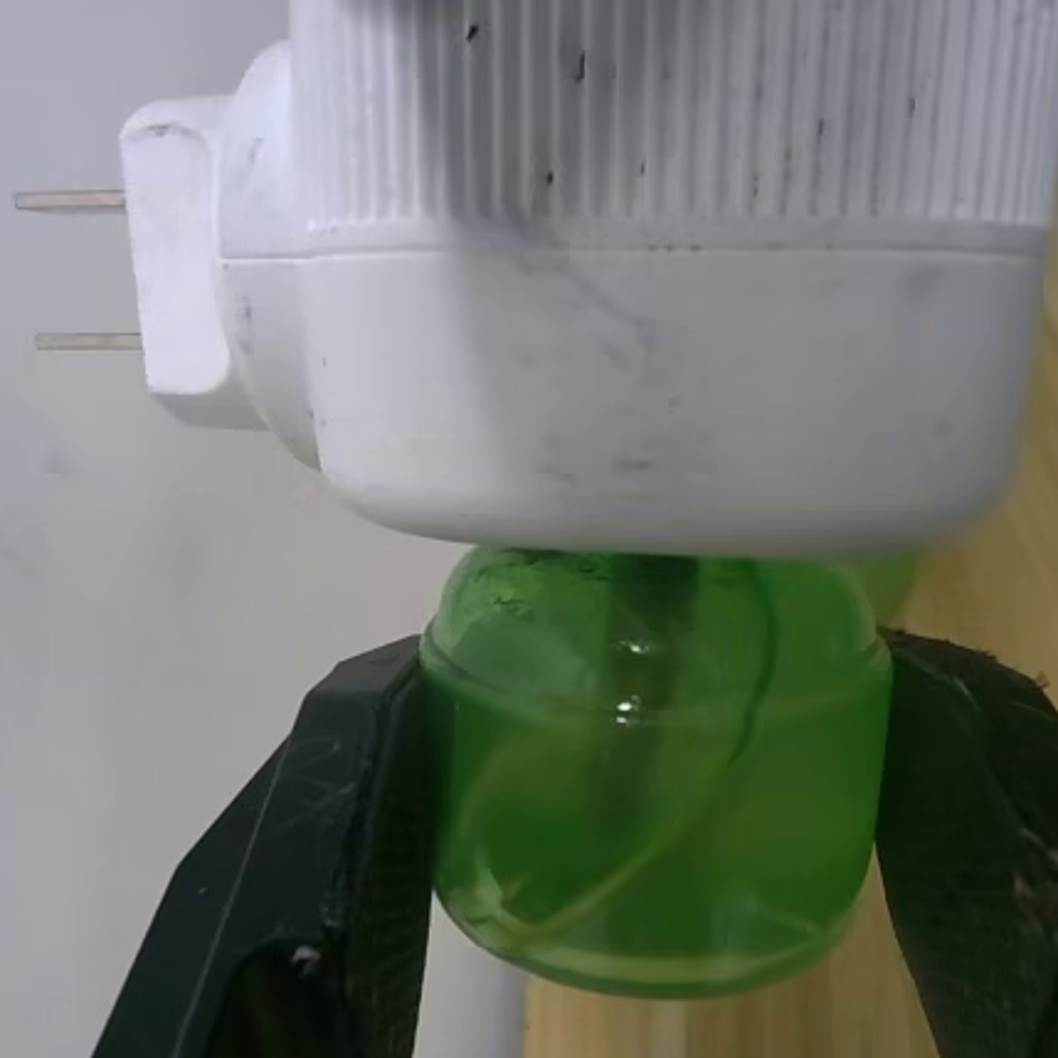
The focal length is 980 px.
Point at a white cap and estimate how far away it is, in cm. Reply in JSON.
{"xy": [578, 272], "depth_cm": 5.5}
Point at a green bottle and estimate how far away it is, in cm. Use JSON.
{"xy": [664, 726], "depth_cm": 7.5}
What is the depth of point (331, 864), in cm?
6.3
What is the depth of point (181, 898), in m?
0.062
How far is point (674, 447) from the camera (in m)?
0.057
